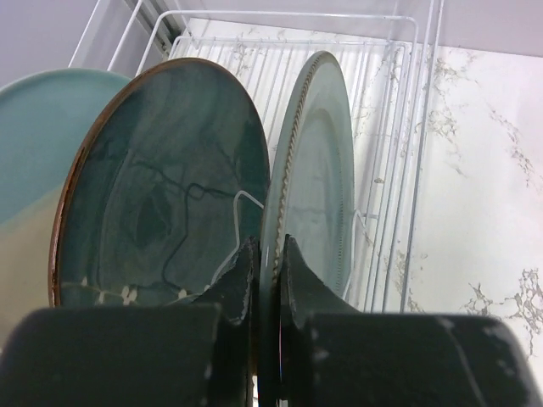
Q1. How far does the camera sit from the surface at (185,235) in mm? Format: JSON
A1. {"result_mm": 215}

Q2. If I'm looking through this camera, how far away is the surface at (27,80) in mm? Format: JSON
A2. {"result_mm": 195}

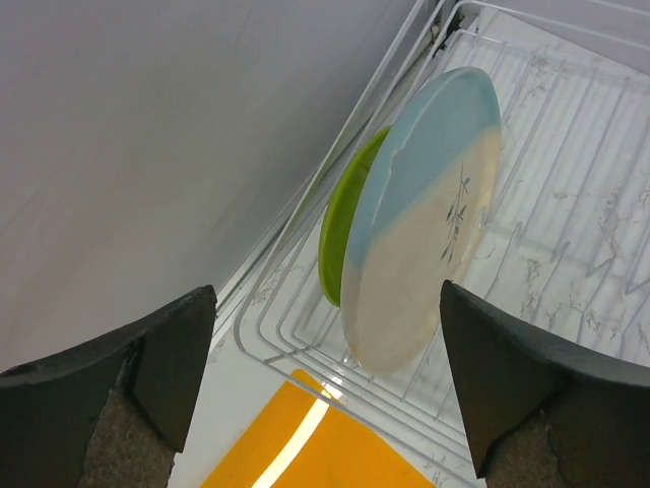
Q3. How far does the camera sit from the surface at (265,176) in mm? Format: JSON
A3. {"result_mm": 385}

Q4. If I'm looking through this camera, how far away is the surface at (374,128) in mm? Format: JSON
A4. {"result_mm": 433}

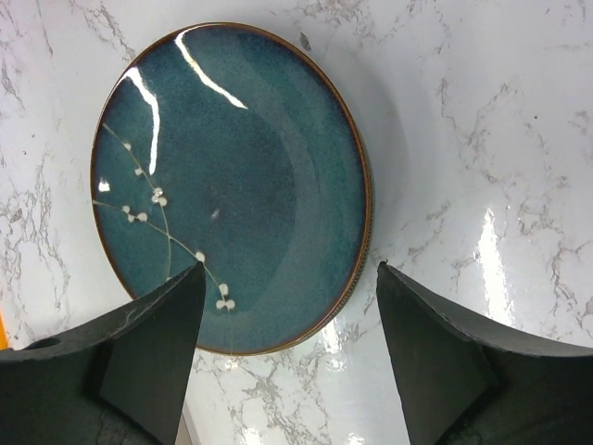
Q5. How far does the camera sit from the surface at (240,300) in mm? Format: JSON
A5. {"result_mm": 257}

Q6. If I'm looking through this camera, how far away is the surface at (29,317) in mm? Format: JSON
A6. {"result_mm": 400}

